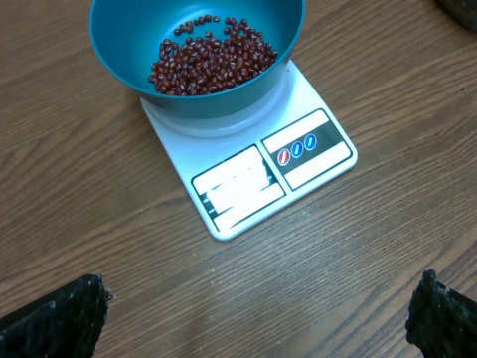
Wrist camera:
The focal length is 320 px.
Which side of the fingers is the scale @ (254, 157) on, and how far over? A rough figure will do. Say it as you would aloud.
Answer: left by eight millimetres
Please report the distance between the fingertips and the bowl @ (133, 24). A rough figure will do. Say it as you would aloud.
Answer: two hundred eighty-three millimetres
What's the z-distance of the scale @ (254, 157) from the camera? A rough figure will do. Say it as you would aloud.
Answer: two hundred ninety-three millimetres
